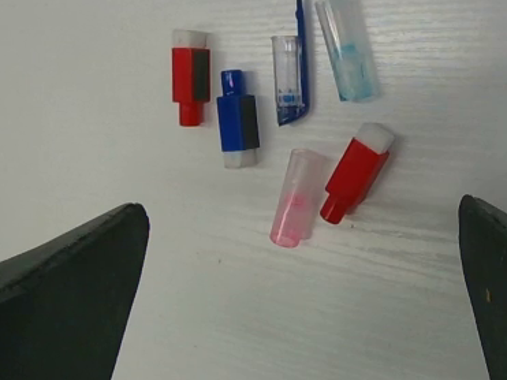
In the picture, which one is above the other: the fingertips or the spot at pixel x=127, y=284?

the fingertips

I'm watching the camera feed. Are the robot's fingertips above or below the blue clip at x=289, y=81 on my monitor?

below

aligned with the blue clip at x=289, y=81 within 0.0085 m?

no

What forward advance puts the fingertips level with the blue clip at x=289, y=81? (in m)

0.07

